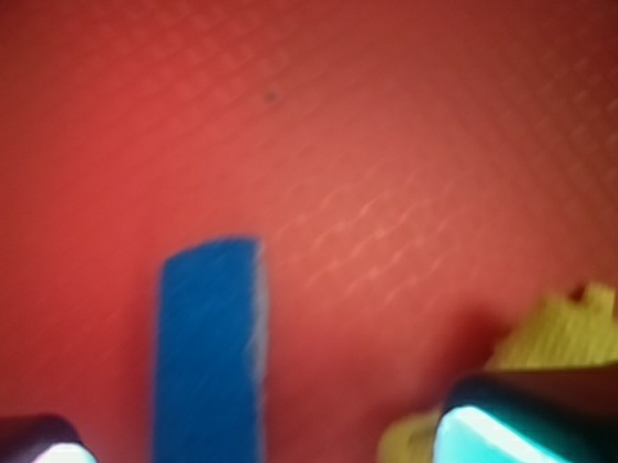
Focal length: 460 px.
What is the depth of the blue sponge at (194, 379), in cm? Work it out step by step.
Real size ≈ 2.7 cm
Opposite edges: (153, 378), (262, 381)
Size in pixels = √((262 − 153)² + (381 − 378)²) = 109 px
Distance from the camera = focal length × real size ÷ size in pixels = 460 × 2.7 ÷ 109 = 11.4 cm
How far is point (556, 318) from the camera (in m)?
0.098
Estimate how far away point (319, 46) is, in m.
0.136
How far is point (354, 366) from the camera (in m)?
0.130
